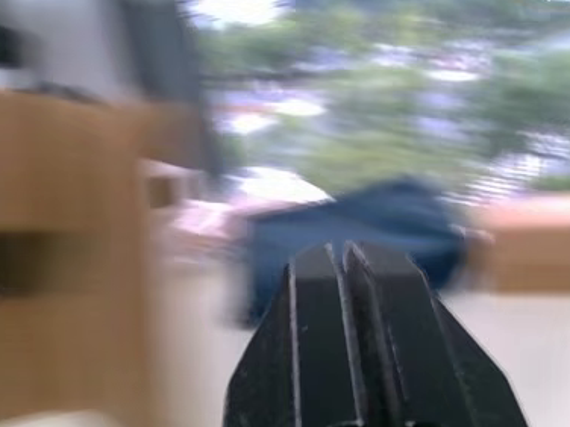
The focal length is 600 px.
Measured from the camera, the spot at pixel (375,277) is 0.079 m away.
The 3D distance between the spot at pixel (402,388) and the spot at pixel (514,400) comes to 0.013 m.
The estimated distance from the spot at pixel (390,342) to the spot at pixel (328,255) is 0.022 m.
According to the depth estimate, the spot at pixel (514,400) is 0.064 m from the camera.
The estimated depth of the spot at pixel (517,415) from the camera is 0.063 m.
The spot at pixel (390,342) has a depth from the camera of 0.068 m.
